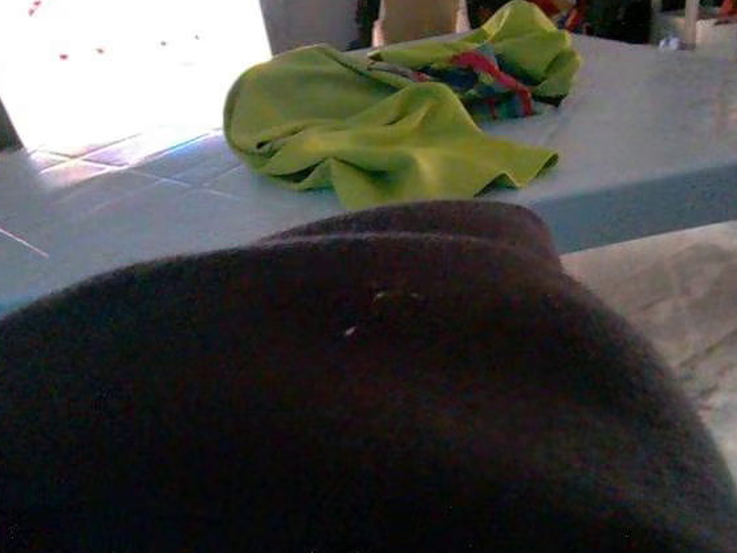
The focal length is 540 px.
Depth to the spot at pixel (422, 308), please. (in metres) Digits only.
0.083
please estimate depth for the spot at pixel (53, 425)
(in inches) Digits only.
2.6
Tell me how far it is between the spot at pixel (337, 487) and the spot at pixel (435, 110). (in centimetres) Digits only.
31.3
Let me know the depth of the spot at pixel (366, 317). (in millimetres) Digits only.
81
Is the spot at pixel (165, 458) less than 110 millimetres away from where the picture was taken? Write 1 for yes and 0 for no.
1
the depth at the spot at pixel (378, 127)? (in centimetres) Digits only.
33.6
